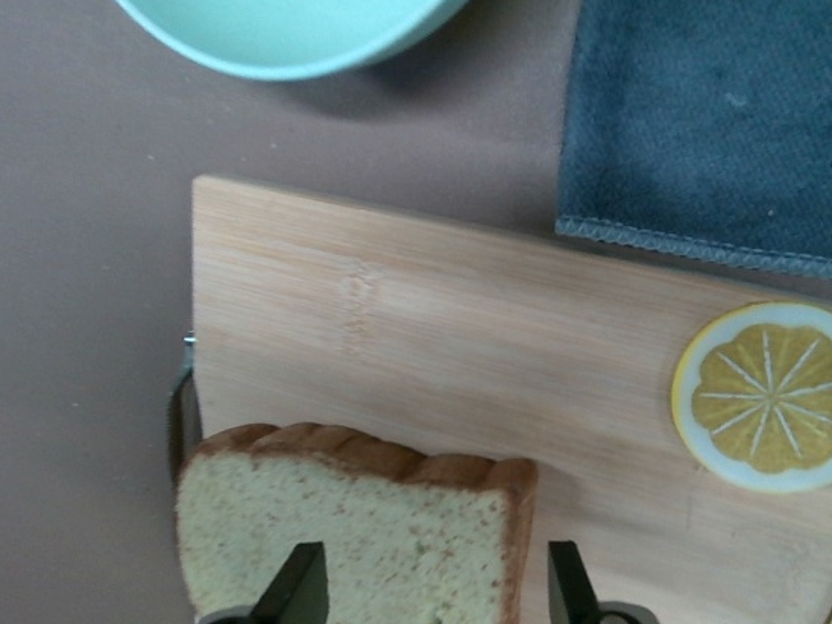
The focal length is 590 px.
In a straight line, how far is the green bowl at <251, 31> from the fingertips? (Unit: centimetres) ~15.8 cm
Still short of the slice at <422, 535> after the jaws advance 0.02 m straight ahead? yes
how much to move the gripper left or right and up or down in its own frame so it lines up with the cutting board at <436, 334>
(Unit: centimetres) 0.2 cm left, 6.1 cm up
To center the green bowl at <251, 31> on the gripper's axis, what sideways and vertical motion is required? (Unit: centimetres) 5.2 cm left, 14.8 cm up
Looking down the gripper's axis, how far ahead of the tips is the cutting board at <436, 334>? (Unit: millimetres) ~42 mm
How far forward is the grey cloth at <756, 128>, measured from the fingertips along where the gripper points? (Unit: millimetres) ~9 mm
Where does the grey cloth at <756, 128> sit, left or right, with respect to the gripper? right
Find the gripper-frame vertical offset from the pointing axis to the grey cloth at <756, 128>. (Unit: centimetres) 12.1 cm up
